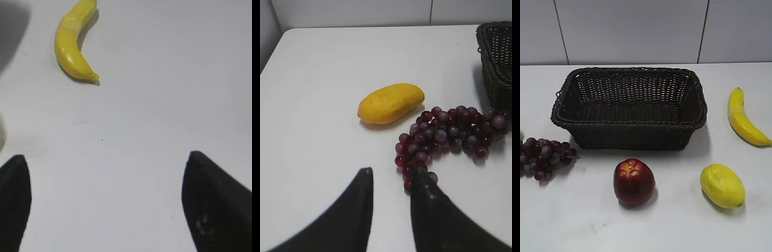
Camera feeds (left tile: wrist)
Checking the point at [191, 113] against the point at [198, 176], the one with less depth is the point at [198, 176].
Going straight from the point at [244, 152] to the point at [191, 113] covers 87 mm.
Comparing how far the point at [214, 111] and the point at [30, 136] are from the camera, the nearer is the point at [30, 136].
From where the picture was taken, the point at [170, 158] is about 407 mm away.
Judging by eye, the point at [180, 174] is 395 mm from the camera.
The point at [244, 152] appears at a camera distance of 426 mm.
A straight line from the point at [170, 158] to the point at [30, 136] would be 182 mm long.
